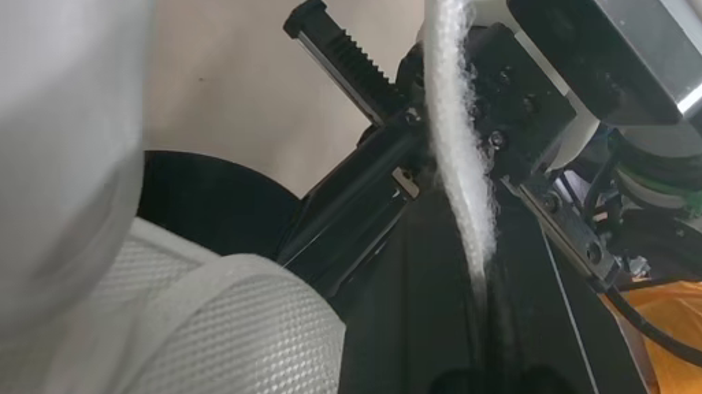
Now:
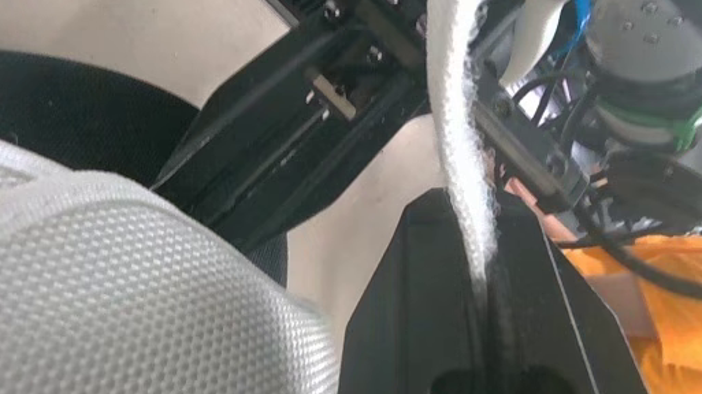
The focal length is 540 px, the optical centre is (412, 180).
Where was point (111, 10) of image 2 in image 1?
[208, 91]
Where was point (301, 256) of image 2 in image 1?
hidden
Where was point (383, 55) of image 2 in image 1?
hidden
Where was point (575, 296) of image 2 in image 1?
on the gripper
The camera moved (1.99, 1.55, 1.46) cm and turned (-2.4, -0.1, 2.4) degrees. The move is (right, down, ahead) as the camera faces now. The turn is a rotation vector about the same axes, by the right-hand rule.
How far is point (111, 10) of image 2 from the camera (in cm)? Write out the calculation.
Match in image 1: (208, 91)
Lens distortion: small
Corrected for the turn = (208, 91) rotated by (2.4, 0.1, -2.4) degrees = (204, 76)
Parallax in x = 204 - 111 = 93 px
Pixels from centre = 204 - 412 = -208 px
Depth = (focal length × move right - pixels from centre × move ahead) / parallax = (540 × 1.99 - (-208) × 1.46) / 93 = (1074.6 - (-303.68)) / 93 = 1378.28 / 93 = 14.8 cm
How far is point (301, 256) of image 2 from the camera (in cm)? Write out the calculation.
Match in image 1: hidden, so can't triangulate
Estimated depth ≈ 17.0 cm
